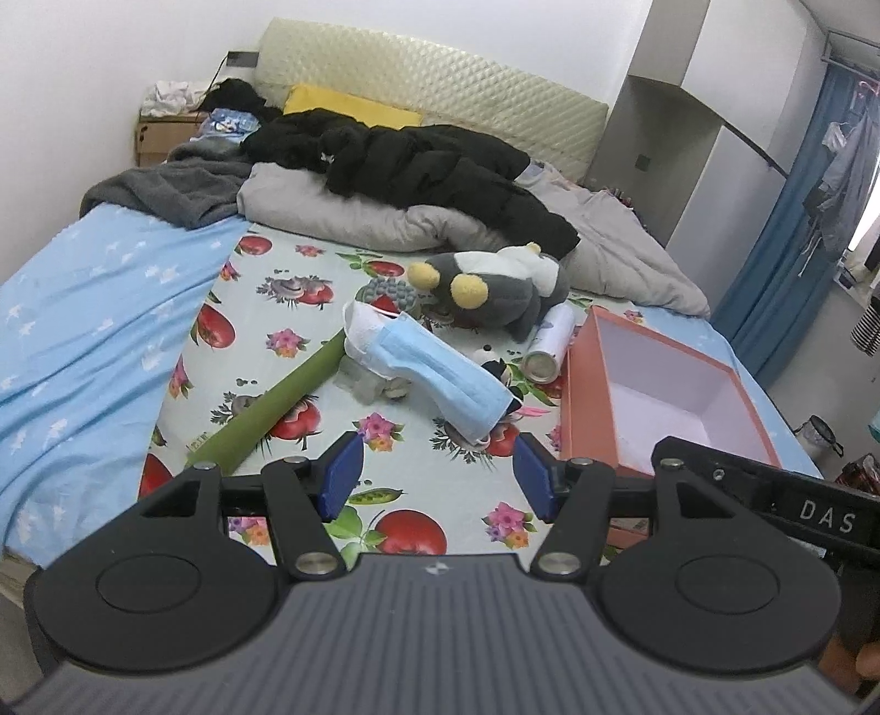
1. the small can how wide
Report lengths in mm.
About 56 mm.
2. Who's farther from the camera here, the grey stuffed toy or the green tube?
The grey stuffed toy is further.
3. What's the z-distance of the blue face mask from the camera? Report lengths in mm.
Around 481 mm.
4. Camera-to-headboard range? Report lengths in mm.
About 1755 mm.
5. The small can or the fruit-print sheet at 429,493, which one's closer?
The fruit-print sheet is closest.
